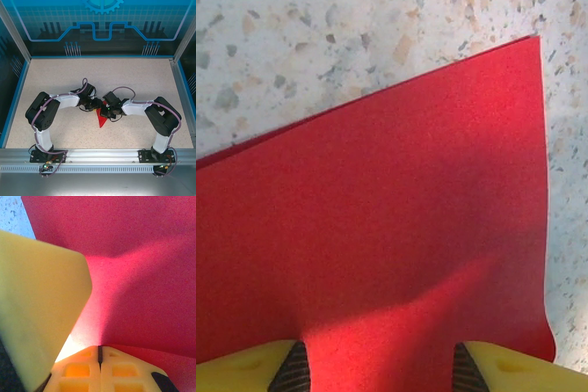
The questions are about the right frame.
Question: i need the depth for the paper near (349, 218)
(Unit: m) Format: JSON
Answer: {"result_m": 0.090}

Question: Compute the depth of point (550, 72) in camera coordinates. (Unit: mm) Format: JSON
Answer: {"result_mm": 115}

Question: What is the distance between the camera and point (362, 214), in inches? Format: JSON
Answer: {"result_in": 3.6}

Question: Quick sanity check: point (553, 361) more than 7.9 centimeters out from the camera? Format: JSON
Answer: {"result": true}

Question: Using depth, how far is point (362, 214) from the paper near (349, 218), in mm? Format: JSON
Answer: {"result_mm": 3}

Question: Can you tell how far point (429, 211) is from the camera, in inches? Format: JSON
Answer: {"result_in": 4.0}

